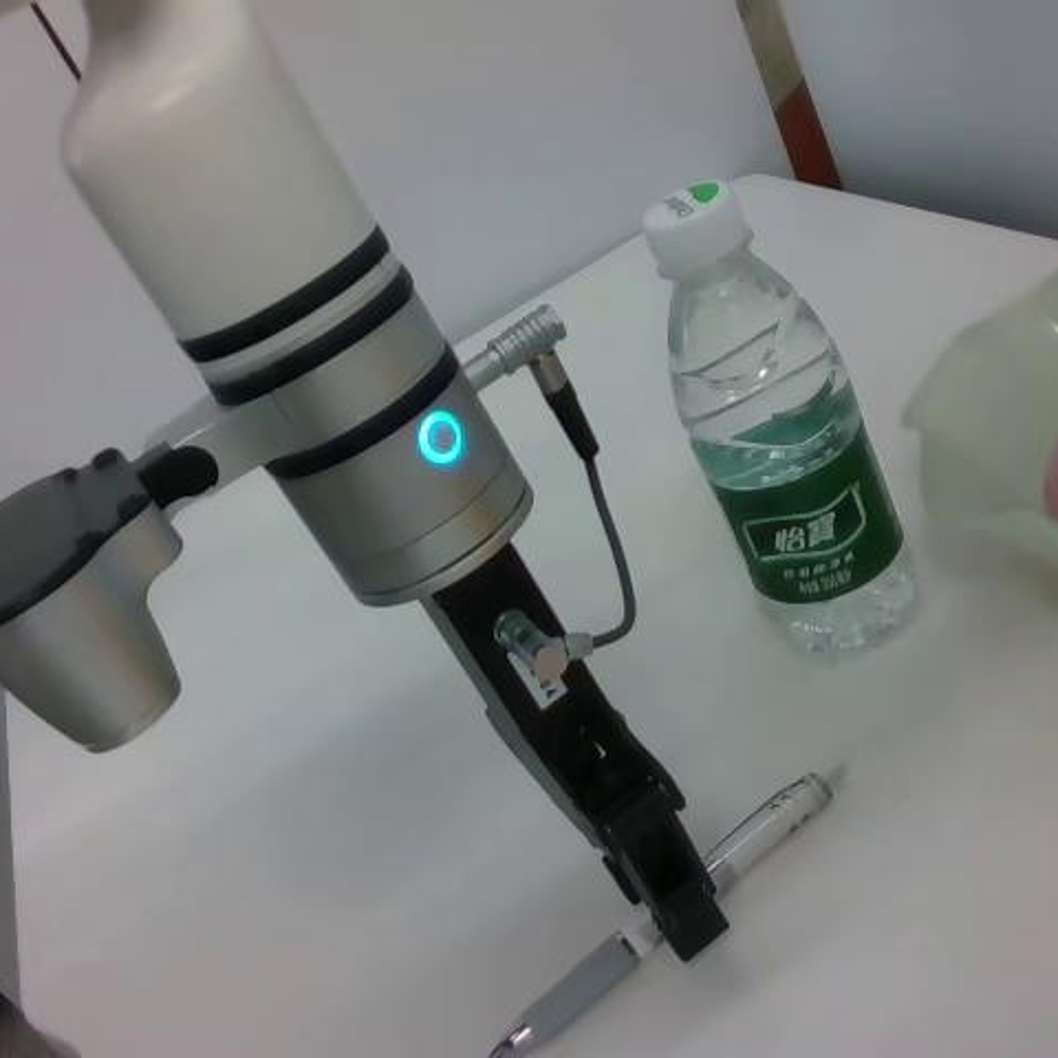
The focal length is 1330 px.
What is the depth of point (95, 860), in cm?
60.2
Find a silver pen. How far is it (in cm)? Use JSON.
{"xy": [801, 799], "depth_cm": 44.2}
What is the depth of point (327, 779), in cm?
57.8
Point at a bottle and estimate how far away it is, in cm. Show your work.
Pixel: (768, 406)
Opposite edges: (686, 188), (858, 646)
Span in the image = sqrt((858 - 686)^2 + (646 - 188)^2) = 489 px
Physical span: about 18.0 cm
Depth = focal length * physical span / span in the image = 1330 * 18.0 / 489 = 49.0 cm
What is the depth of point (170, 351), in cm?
86.9
